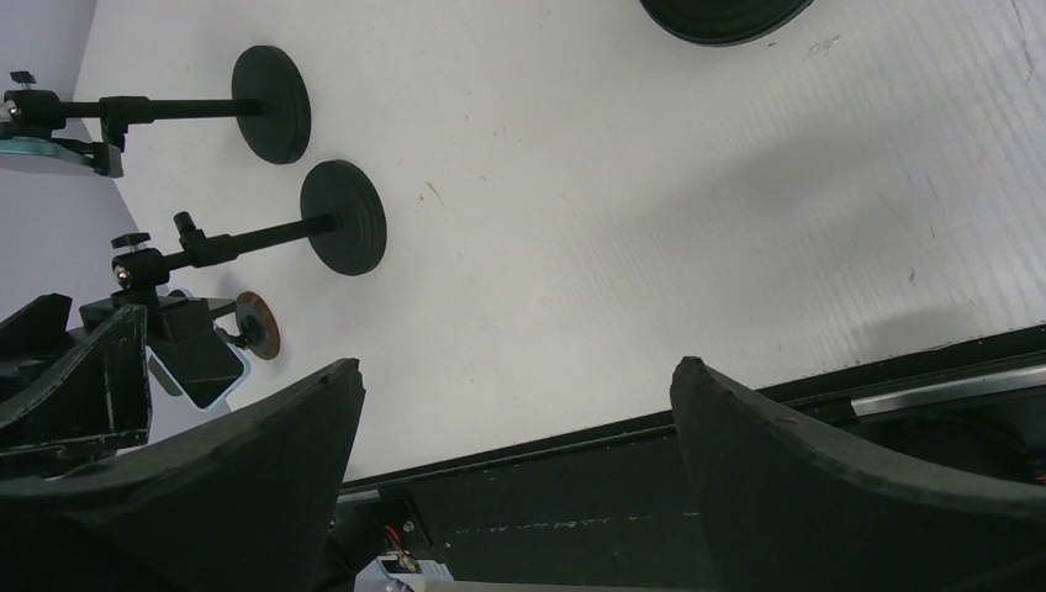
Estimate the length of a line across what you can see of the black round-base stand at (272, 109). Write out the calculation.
Actual size ≈ 11.0 cm
Endpoints: (260, 46), (283, 163)
Apparent size = √((283 - 260)² + (163 - 46)²) = 119 px
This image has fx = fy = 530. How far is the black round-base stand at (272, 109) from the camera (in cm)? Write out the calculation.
Distance from the camera = focal length × actual size / apparent size = 530 × 11.0 / 119 = 49.0 cm
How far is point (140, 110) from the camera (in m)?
0.435
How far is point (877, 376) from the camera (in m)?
0.301
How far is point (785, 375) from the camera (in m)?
0.331
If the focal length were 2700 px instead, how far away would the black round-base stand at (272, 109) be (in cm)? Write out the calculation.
Distance from the camera = focal length × actual size / apparent size = 2700 × 11.0 / 119 = 249.6 cm
